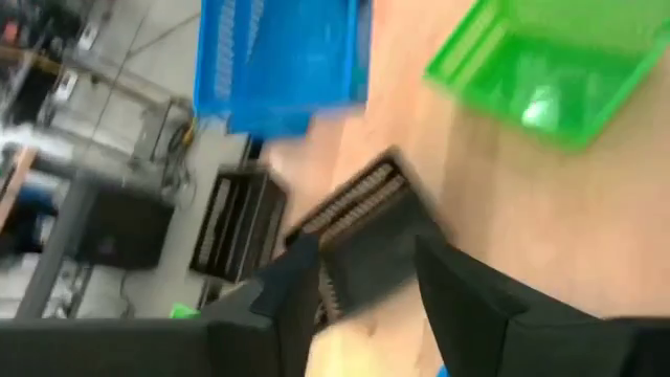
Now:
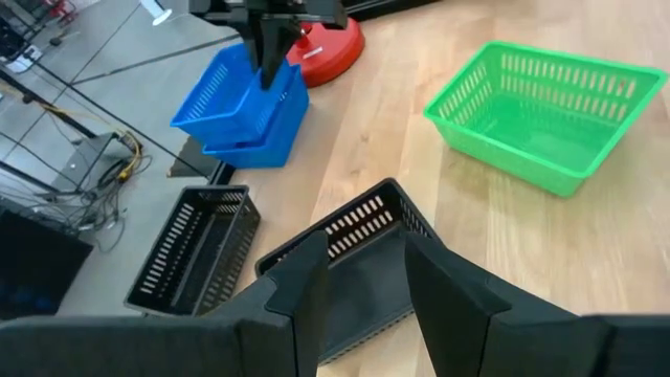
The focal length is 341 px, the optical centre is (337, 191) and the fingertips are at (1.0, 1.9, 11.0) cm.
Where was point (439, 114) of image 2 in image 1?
[440, 75]
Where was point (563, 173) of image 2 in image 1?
[567, 134]
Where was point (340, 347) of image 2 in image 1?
[359, 305]
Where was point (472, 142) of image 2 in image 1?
[476, 103]
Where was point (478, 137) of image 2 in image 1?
[484, 97]
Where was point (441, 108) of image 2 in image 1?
[443, 67]
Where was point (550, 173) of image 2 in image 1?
[554, 134]
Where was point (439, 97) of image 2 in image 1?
[440, 55]
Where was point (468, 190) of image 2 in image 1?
[478, 149]
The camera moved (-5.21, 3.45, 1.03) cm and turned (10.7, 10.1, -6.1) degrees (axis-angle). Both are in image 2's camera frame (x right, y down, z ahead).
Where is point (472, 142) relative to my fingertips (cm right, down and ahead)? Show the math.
In image 1: (476, 103)
Lens distortion: small
Corrected for the turn = (476, 103) rotated by (-10.7, -10.1, 6.1) degrees = (412, 182)
Shift in x = 412 - 472 = -60 px
Pixels from centre = 412 - 337 = 75 px
Depth = (focal length * move right - pixels from centre * move ahead) / shift = (341 * (-5.21) - 75 * 1.03) / (-60) = (-1776.61 - 77.25) / (-60) = -1853.86 / (-60) = 30.9 cm
Right of the camera = (x - centre x) * depth / focal length = (472 - 337) * 30.9 / 341 = 12.2 cm
Down from the camera = (y - centre y) * depth / focal length = (142 - 191) * 30.9 / 341 = -4.4 cm
Offset = (right, down, depth) - fingertips = (12.2, -4.4, 30.9) - (1.0, 1.9, 11.0) = (11.2, -6.3, 19.9) cm
Between the fingers? no
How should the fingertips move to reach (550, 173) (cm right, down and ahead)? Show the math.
In image 1: (554, 134)
Lens distortion: small
Corrected for the turn = (554, 134) rotated by (-10.7, -10.1, 6.1) degrees = (477, 218)
Shift in x = 477 - 550 = -73 px
Pixels from centre = 477 - 337 = 140 px
Depth = (focal length * move right - pixels from centre * move ahead) / shift = (341 * (-5.21) - 140 * 1.03) / (-73) = (-1776.61 - 144.2) / (-73) = -1920.81 / (-73) = 26.3 cm
Right of the camera: about 16.6 cm
Down from the camera: about -1.4 cm
Offset = (right, down, depth) - fingertips = (16.6, -1.4, 26.3) - (1.0, 1.9, 11.0) = (15.6, -3.3, 15.3) cm
Between the fingers? no
